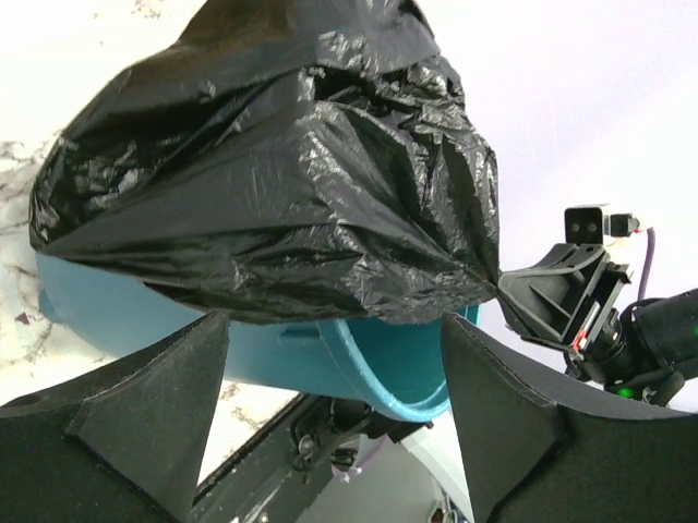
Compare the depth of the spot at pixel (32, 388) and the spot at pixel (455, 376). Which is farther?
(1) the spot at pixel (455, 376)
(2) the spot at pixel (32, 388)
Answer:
2
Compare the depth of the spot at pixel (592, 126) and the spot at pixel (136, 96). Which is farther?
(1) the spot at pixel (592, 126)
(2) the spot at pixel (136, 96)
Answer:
1
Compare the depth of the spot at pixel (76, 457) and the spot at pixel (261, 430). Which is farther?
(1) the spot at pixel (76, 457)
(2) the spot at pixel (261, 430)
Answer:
2
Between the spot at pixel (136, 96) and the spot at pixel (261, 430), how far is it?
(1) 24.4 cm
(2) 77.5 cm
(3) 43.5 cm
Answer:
3
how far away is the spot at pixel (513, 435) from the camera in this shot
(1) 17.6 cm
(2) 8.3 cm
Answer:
2
